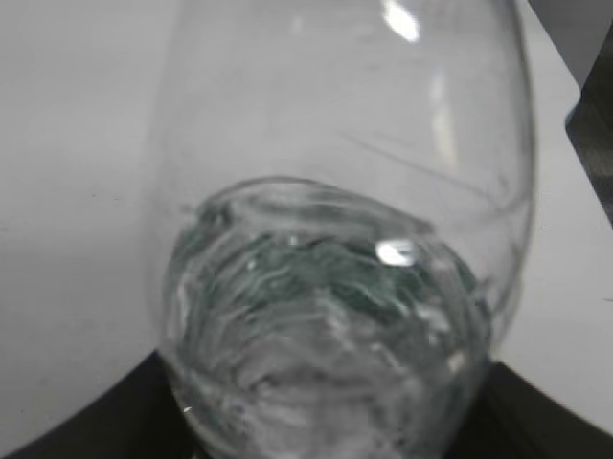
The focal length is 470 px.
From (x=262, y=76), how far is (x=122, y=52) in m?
0.093

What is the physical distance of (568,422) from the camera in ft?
0.243

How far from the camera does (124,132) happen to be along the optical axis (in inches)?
10.22

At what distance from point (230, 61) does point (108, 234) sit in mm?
171

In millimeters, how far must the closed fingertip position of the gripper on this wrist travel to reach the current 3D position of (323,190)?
135

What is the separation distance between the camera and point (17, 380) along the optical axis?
0.539 feet

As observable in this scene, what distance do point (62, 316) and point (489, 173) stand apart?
8.79 inches

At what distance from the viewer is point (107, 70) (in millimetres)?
299

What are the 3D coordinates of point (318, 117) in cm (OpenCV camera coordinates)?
(0.8, -6.1, 29.6)

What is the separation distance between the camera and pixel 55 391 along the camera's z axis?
0.532ft

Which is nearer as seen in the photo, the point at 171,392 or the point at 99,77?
the point at 171,392

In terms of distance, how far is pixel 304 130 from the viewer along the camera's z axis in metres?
0.286

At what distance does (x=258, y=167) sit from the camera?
259 mm

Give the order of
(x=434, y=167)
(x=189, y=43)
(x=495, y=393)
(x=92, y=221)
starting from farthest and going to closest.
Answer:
(x=189, y=43), (x=434, y=167), (x=92, y=221), (x=495, y=393)

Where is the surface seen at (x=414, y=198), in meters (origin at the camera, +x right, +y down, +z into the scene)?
(0.057, -0.008, 0.249)

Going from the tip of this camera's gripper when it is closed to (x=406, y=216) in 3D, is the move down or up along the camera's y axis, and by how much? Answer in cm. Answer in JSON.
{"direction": "up", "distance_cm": 3.4}

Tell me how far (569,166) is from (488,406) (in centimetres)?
20.8

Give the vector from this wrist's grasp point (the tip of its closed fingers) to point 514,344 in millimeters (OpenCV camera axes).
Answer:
(76, 14, 60)

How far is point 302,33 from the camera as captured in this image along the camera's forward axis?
361mm

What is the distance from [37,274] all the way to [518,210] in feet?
0.743

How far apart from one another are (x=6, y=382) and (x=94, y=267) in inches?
2.02

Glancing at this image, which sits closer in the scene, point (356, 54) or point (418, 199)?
point (418, 199)

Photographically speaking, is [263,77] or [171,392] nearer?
[171,392]

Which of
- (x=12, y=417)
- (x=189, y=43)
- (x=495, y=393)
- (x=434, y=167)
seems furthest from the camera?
(x=189, y=43)

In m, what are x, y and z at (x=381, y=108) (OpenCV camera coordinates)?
(0.049, -0.069, 0.307)

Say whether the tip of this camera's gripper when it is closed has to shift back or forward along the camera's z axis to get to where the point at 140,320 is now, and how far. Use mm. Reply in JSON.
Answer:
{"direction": "forward", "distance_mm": 61}

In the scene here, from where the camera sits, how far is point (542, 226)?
221 mm
